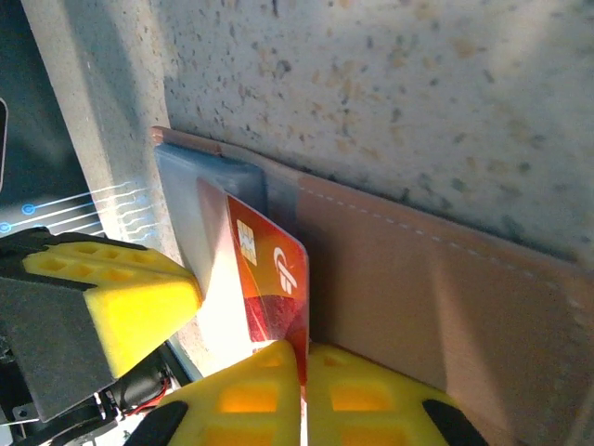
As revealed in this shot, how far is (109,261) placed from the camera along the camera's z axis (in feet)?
0.48

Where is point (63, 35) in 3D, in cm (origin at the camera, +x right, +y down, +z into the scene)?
(-18.9, -15.4, 29.0)

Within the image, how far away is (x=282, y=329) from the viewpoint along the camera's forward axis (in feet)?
0.30

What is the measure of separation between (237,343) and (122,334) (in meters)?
0.04

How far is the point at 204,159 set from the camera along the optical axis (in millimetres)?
113

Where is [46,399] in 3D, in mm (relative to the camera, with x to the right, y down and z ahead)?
(-90, 61, 128)

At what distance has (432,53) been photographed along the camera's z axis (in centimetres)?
5.2

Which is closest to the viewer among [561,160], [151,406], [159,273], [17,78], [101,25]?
[561,160]

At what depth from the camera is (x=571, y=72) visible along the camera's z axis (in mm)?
40

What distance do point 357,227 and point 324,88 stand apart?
0.092 feet

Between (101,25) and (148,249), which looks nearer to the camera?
(148,249)

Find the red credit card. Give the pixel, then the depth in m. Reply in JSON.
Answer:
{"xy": [271, 289], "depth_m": 0.091}

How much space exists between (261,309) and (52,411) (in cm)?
9.4

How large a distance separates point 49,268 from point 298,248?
112 millimetres

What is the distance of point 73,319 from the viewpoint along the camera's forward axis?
12.1 centimetres

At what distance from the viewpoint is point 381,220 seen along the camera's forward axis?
6.8 cm

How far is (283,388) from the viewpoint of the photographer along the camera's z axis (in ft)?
0.22

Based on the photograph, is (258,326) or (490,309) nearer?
(490,309)
